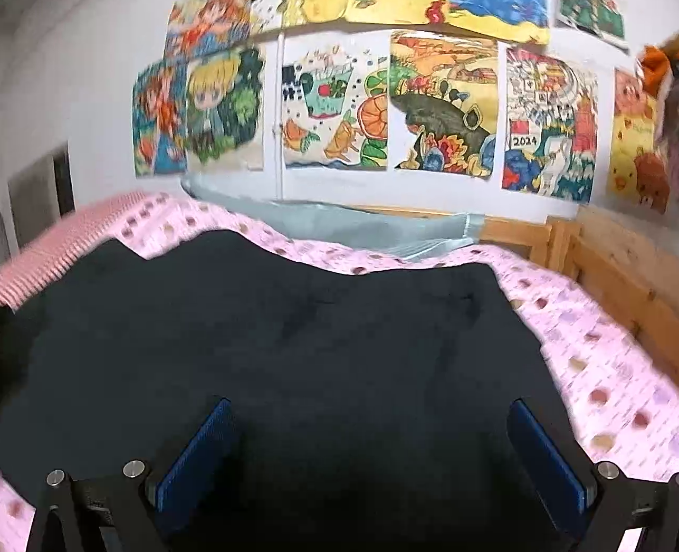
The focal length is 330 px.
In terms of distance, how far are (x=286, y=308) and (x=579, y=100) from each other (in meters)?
0.83

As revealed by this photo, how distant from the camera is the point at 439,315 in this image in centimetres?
21.2

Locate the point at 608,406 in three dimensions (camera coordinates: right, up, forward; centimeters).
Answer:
(21.7, -10.1, 18.1)

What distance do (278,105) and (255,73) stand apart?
0.397 ft

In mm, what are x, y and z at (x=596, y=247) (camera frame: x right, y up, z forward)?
(525, 73, 518)

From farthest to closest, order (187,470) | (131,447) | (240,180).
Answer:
(240,180), (131,447), (187,470)

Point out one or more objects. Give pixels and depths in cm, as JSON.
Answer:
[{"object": "white wall", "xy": [450, 192], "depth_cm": 73.2}, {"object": "pink dotted bedsheet", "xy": [620, 383], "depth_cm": 19.5}, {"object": "garment", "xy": [271, 341], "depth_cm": 18.5}]

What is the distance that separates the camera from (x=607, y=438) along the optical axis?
158mm

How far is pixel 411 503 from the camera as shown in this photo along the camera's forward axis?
4.14 inches

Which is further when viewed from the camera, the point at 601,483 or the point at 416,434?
the point at 416,434

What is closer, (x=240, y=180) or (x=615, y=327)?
(x=615, y=327)

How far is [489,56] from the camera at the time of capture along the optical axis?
1.885 feet

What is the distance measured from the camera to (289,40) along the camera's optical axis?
659 mm

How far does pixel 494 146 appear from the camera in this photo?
66.1 centimetres

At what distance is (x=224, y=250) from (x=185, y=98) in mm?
799

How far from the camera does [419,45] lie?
606mm

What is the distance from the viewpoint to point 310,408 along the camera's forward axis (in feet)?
0.48

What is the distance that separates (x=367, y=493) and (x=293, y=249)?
0.44 metres
